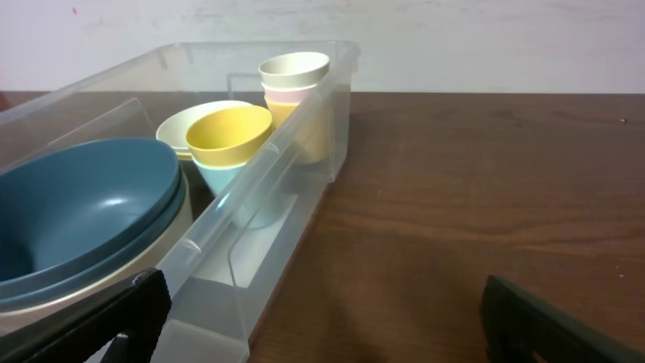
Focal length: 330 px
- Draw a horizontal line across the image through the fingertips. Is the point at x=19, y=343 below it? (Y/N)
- Y.
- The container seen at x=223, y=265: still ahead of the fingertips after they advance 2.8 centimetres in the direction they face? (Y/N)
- Y
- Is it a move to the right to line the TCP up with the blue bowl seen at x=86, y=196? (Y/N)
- N
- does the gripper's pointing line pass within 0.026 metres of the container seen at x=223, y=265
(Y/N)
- N
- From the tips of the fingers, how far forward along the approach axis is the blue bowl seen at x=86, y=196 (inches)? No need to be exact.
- Looking down the gripper's axis, the fingertips are behind the blue bowl seen at x=86, y=196 by 8 inches.
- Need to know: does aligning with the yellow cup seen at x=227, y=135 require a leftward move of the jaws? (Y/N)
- Y
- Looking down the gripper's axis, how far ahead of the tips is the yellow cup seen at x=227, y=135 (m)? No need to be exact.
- The forward offset of the yellow cup seen at x=227, y=135 from the gripper's fingertips along the gripper's pointing direction is 0.22 metres.
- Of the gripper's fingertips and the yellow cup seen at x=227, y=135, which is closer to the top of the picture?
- The yellow cup seen at x=227, y=135 is closer to the top edge than the gripper's fingertips.
